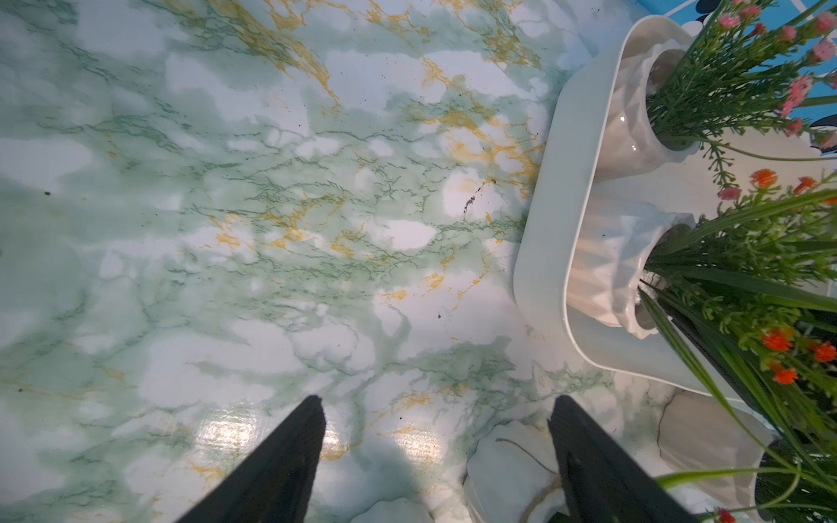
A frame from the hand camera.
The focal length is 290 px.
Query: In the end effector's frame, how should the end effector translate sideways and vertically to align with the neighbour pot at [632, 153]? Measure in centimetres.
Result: right 15.5 cm, up 4.5 cm
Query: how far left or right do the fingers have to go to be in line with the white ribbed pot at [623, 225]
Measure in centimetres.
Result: right 13.4 cm
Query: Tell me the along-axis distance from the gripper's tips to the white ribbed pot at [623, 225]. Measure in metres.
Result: 0.127 m
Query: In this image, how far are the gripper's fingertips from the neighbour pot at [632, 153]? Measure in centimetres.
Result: 23.4 cm
